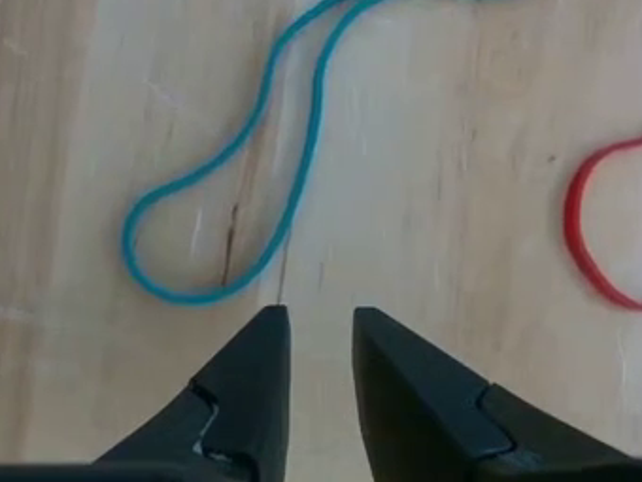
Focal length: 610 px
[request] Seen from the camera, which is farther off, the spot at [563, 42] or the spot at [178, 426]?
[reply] The spot at [563, 42] is deeper.
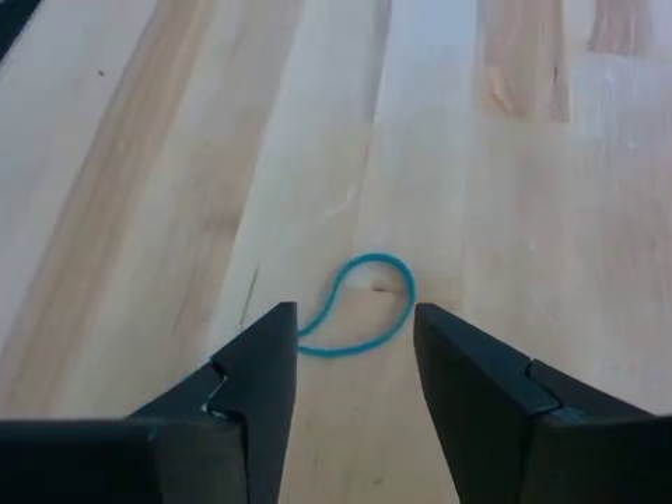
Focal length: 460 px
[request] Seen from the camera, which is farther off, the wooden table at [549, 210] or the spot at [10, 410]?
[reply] The wooden table at [549, 210] is deeper.
